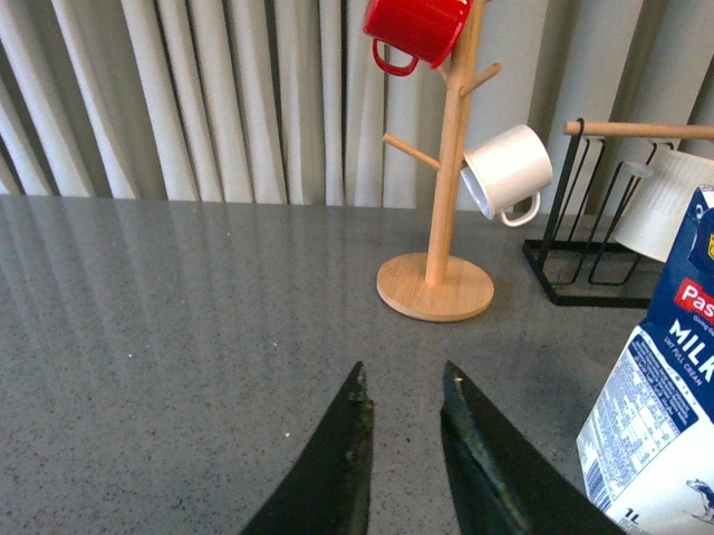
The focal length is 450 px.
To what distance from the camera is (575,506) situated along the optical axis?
0.06m

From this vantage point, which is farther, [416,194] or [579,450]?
[416,194]

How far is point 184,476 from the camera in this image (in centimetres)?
29.2

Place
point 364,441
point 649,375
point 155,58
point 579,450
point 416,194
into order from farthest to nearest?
point 416,194, point 155,58, point 579,450, point 649,375, point 364,441

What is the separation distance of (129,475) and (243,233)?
378 mm

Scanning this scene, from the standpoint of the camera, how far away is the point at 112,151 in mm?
665

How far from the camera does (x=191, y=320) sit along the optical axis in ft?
1.45

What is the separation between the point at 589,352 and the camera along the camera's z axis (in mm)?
416

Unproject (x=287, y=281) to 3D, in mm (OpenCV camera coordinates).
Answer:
(-80, 8, 512)

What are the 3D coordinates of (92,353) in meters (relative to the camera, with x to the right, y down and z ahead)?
(-0.236, 0.071, 0.394)

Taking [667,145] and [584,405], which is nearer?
[584,405]

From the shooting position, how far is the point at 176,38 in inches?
22.37

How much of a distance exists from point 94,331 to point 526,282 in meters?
0.46

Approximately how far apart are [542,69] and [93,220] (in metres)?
0.67

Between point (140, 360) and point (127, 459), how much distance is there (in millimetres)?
106

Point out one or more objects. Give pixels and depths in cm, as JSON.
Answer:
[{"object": "small white cup", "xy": [509, 169], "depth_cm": 40.5}, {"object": "red mug", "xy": [415, 28], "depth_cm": 33.4}]

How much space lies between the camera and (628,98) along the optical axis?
62.1 centimetres

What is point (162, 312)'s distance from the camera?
1.484ft
